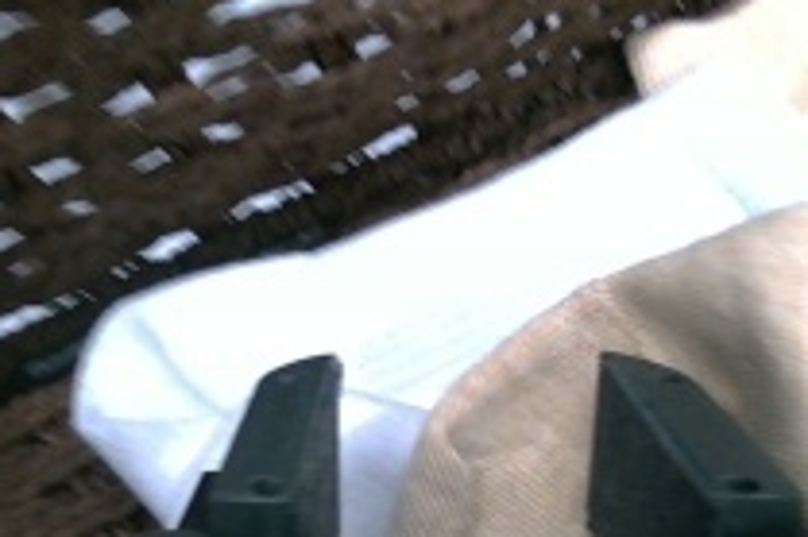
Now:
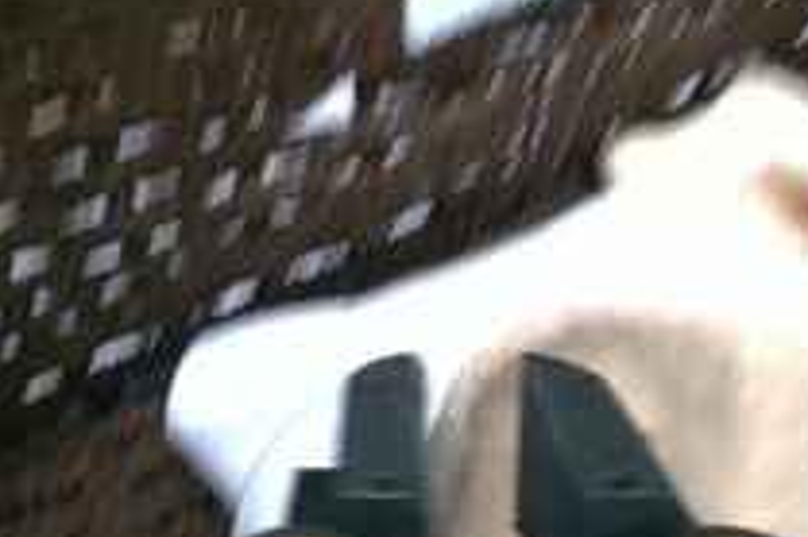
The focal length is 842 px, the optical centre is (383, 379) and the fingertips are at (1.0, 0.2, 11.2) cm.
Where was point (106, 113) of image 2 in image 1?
out of view
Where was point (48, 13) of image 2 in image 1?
out of view
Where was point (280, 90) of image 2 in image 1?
out of view
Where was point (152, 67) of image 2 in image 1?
out of view
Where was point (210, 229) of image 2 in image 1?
[120, 165]
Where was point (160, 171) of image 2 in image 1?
[32, 88]
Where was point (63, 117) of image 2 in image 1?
out of view
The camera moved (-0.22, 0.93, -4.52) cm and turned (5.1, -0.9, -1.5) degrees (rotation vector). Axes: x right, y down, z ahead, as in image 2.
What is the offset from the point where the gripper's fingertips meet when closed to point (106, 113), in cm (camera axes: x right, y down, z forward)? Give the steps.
Match in image 1: out of view, so can't triangulate
Depth ≈ 15.2 cm
Right of the camera = (x - centre x) * depth / focal length = (106 - 383) * 15.2 / 842 = -5.0 cm
Down from the camera = (y - centre y) * depth / focal length = (113 - 379) * 15.2 / 842 = -4.8 cm
Offset = (right, down, depth) - fingertips = (-5.0, -4.8, 15.2) - (1.0, 0.2, 11.2) = (-6.0, -5.0, 4.0) cm
Between the fingers? no
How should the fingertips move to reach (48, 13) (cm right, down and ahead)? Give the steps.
Match in image 1: out of view, so can't triangulate
Depth ≈ 13.4 cm
Right of the camera = (x - centre x) * depth / focal length = (48 - 383) * 13.4 / 842 = -5.3 cm
Down from the camera = (y - centre y) * depth / focal length = (13 - 379) * 13.4 / 842 = -5.8 cm
Offset = (right, down, depth) - fingertips = (-5.3, -5.8, 13.4) - (1.0, 0.2, 11.2) = (-6.3, -6.0, 2.2) cm
Between the fingers? no
